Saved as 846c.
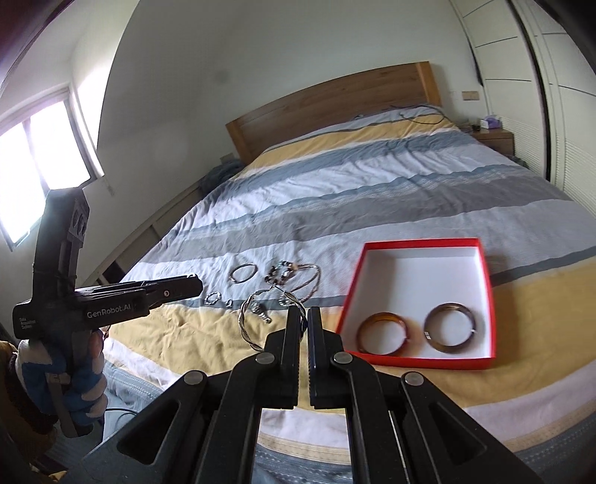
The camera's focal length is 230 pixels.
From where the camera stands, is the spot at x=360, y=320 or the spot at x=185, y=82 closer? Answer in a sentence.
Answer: In the comparison between the spot at x=360, y=320 and the spot at x=185, y=82, the closer to the camera is the spot at x=360, y=320.
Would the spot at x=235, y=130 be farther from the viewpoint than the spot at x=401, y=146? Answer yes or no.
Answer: yes
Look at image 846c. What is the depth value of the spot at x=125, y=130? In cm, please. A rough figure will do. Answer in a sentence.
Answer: From the lens, the spot at x=125, y=130 is about 122 centimetres away.
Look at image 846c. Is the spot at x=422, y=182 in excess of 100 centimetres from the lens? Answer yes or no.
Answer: no
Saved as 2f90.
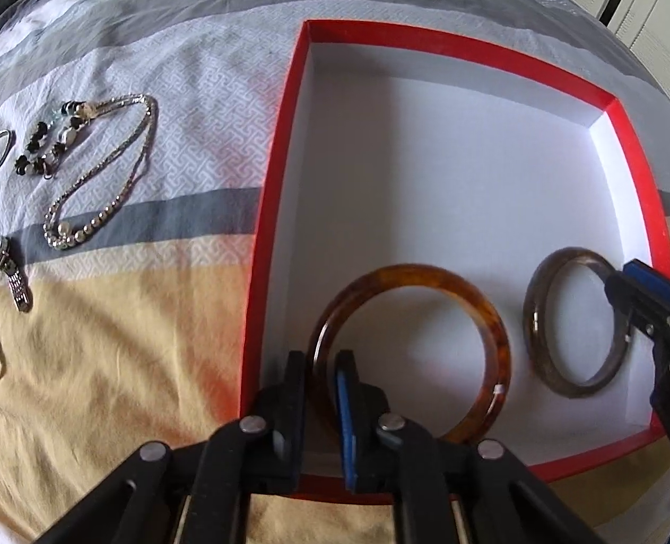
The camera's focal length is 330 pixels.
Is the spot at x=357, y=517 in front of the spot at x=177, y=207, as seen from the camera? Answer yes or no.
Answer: yes
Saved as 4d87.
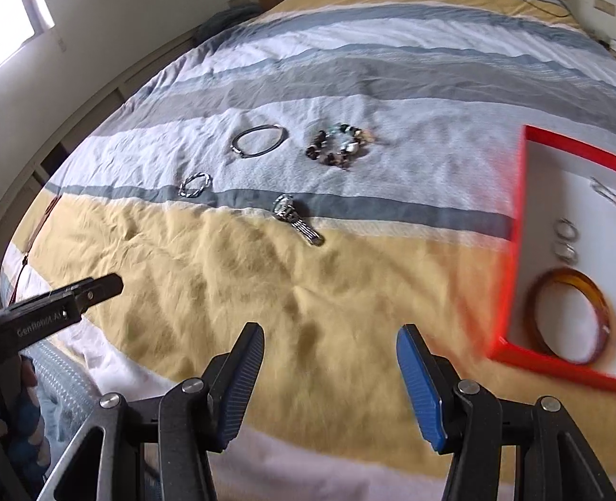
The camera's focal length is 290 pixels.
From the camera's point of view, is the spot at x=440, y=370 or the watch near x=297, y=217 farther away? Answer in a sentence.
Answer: Of the watch near x=297, y=217 and the spot at x=440, y=370, the camera is farther from the watch near x=297, y=217.
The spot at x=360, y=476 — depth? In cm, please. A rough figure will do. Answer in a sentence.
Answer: Measured from the camera, the spot at x=360, y=476 is 12 centimetres away.
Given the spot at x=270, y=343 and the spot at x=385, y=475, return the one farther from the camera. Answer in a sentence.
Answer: Between the spot at x=270, y=343 and the spot at x=385, y=475, the object deeper in the scene is the spot at x=270, y=343.
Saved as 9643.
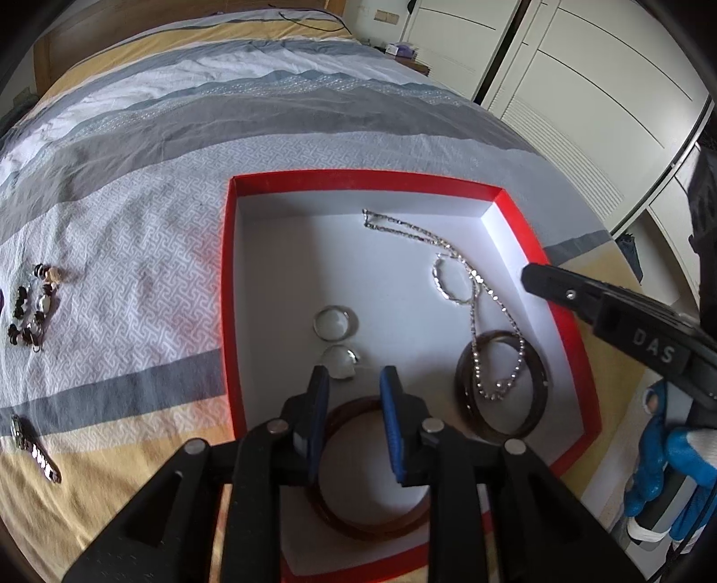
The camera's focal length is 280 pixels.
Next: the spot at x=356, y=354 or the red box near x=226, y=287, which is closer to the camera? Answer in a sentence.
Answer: Between the spot at x=356, y=354 and the red box near x=226, y=287, the one more in the foreground is the red box near x=226, y=287.
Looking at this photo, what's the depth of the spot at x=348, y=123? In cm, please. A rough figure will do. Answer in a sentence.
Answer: The distance from the camera to the spot at x=348, y=123 is 25 centimetres.
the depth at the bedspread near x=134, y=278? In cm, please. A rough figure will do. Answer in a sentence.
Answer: In camera coordinates, the bedspread near x=134, y=278 has a depth of 13 centimetres.
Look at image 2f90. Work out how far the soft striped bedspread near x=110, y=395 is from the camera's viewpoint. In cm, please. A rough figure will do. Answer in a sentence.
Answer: From the lens, the soft striped bedspread near x=110, y=395 is about 11 centimetres away.
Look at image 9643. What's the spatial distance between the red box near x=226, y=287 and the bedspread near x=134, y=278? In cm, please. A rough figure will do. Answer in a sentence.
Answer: The distance separating the red box near x=226, y=287 and the bedspread near x=134, y=278 is roughly 8 centimetres.
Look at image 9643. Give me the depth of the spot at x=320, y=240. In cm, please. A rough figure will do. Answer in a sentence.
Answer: The camera sees the spot at x=320, y=240 at a depth of 17 centimetres.
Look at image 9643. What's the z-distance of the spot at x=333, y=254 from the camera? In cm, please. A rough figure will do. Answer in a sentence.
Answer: The depth of the spot at x=333, y=254 is 17 centimetres.
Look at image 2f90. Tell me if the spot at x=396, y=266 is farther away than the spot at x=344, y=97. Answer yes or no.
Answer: no
